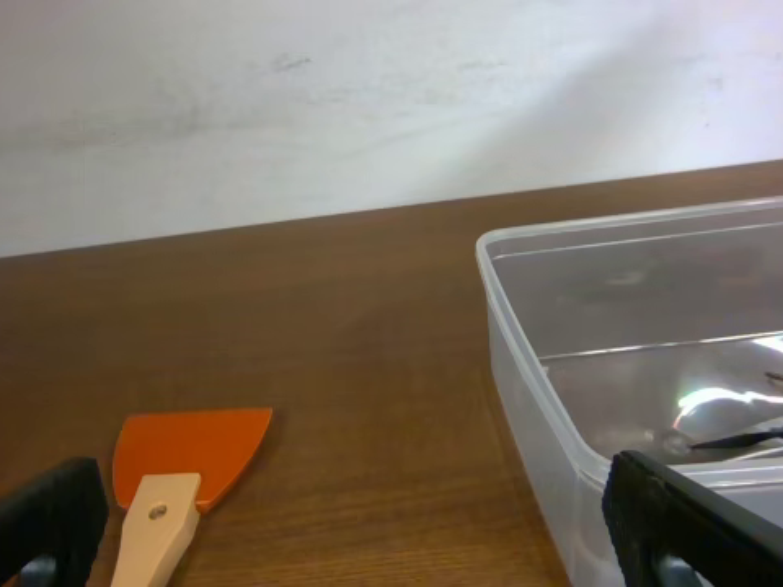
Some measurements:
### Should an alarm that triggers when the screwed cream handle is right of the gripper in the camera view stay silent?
yes

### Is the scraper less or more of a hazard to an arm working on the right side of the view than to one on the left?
less

